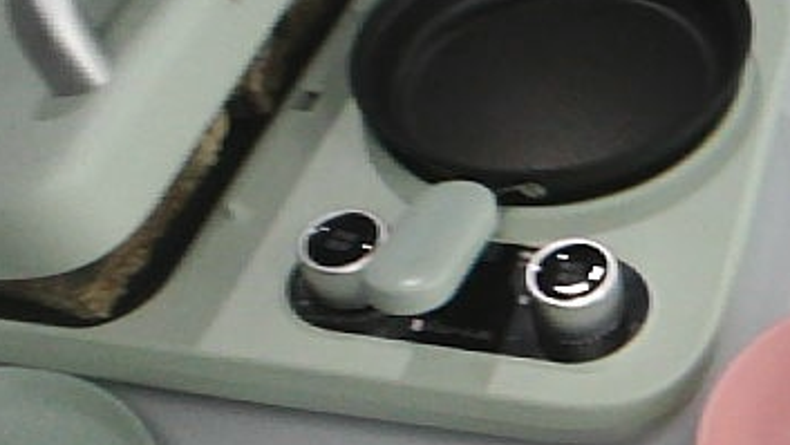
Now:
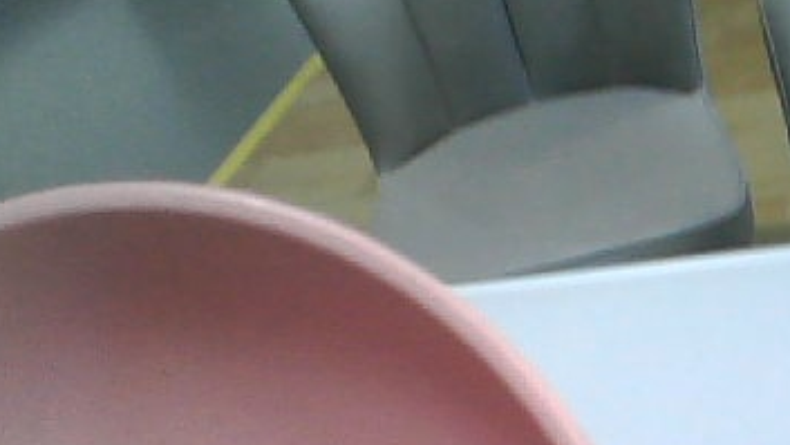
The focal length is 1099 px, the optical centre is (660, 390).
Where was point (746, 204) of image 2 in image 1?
out of view
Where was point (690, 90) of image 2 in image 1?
out of view
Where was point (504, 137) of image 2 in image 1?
out of view
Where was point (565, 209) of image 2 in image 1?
out of view
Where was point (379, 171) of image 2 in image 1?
out of view
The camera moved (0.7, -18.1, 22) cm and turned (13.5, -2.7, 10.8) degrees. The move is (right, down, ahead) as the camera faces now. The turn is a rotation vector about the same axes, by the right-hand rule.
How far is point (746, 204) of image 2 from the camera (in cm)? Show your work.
In image 1: out of view, so can't triangulate
Depth by eye ≈ 124.8 cm
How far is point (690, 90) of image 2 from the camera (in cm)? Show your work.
In image 1: out of view, so can't triangulate
Depth by eye ≈ 144.1 cm
